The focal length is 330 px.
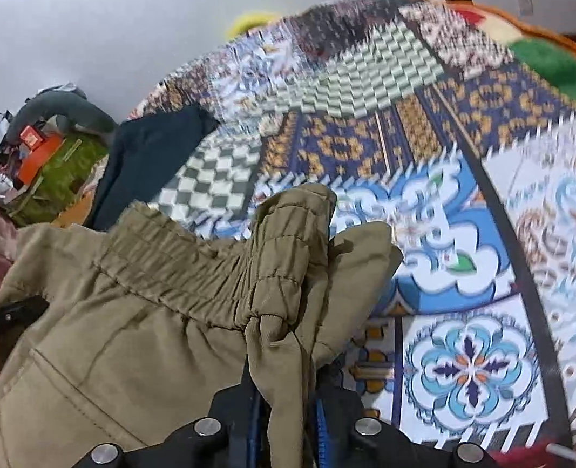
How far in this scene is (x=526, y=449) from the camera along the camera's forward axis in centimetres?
7.8

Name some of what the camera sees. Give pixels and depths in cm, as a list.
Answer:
- pants (162, 330): 16.2 cm

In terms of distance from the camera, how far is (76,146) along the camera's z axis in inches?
55.97

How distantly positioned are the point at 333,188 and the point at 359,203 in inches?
1.24

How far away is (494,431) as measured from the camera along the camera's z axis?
0.304ft

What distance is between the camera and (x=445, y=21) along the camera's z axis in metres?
0.342

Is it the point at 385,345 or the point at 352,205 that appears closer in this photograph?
the point at 385,345

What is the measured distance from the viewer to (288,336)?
11.2 centimetres

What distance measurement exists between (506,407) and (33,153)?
1756 mm

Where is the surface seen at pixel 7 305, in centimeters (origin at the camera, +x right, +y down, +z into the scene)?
(-22.5, 4.7, 19.3)

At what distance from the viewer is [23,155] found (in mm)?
1284

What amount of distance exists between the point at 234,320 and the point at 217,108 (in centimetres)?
54.2

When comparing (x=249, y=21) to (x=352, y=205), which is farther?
(x=249, y=21)

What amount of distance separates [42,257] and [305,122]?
0.278 meters

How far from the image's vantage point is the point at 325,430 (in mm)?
74

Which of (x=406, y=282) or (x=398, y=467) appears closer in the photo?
(x=398, y=467)

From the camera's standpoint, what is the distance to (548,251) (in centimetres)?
12.5

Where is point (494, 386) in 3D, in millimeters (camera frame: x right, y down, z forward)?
(86, 59, 108)
